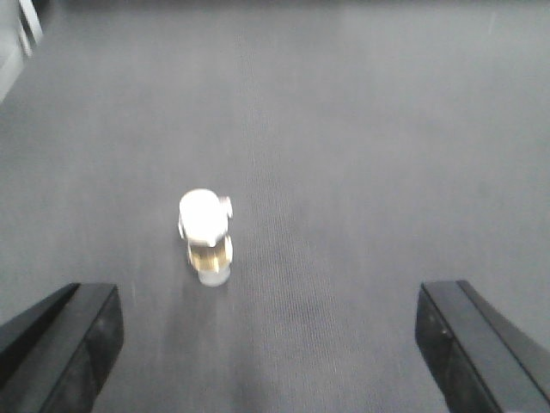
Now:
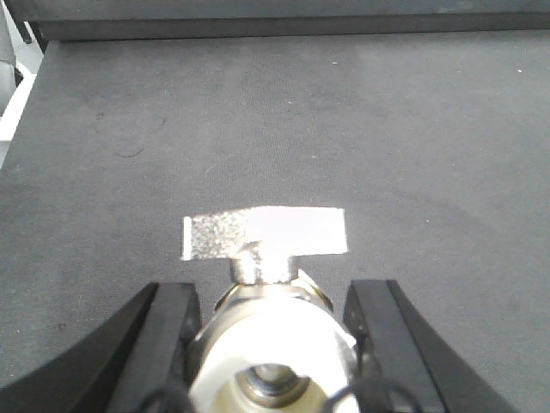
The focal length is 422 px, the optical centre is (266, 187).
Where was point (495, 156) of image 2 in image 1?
[466, 84]
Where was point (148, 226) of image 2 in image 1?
[135, 129]
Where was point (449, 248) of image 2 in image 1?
[422, 148]
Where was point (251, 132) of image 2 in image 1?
[237, 64]
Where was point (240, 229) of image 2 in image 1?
moved
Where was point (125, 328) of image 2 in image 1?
on the gripper
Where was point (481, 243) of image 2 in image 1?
[452, 145]
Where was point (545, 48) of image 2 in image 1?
[513, 11]
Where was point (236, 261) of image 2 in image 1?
moved
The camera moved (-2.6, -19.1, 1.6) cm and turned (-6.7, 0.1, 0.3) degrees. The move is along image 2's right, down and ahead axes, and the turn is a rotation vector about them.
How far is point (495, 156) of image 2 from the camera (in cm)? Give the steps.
In image 1: (466, 84)
Lens distortion: small
Corrected for the turn = (466, 84) rotated by (6.7, -0.1, -0.3) degrees = (472, 29)
Disparity in y = 29 - 156 = -127 px
Pixels from centre = 29 - 187 = -158 px
Depth = (focal length * move down - pixels from centre * move ahead) / disparity = (422 * (-19.1) - (-158) * 1.6) / (-127) = (-8060.2 - (-252.8)) / (-127) = -7807.4 / (-127) = 61.5 cm
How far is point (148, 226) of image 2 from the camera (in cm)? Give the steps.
In image 1: (135, 129)
Lens distortion: small
Corrected for the turn = (135, 129) rotated by (6.7, -0.1, -0.3) degrees = (131, 78)
Disparity in y = 78 - 226 = -148 px
Pixels from centre = 78 - 187 = -109 px
Depth = (focal length * move down - pixels from centre * move ahead) / disparity = (422 * (-19.1) - (-109) * 1.6) / (-148) = (-8060.2 - (-174.4)) / (-148) = -7885.8 / (-148) = 53.3 cm
